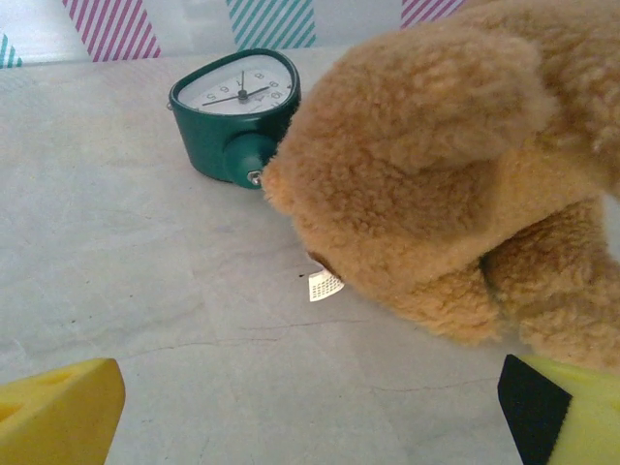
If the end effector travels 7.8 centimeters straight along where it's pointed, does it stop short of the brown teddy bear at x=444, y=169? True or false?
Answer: False.
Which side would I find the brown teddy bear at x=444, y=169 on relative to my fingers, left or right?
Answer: Right.
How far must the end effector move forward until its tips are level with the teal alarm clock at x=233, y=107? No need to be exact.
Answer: Approximately 7 inches.
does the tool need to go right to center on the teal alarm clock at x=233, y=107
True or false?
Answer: False.
